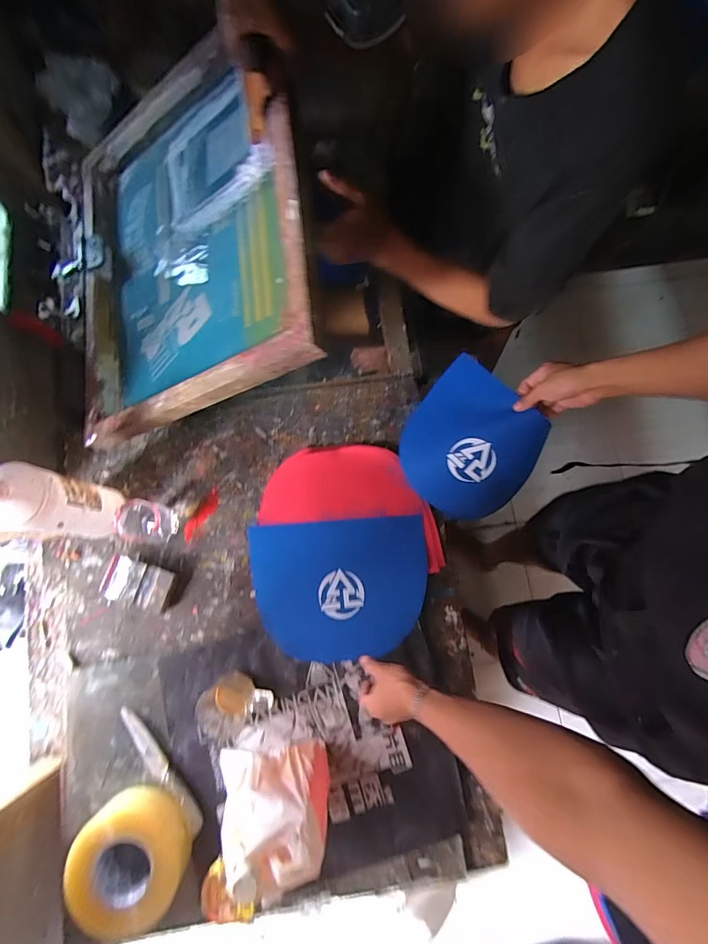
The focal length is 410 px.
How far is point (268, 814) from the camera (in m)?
0.491
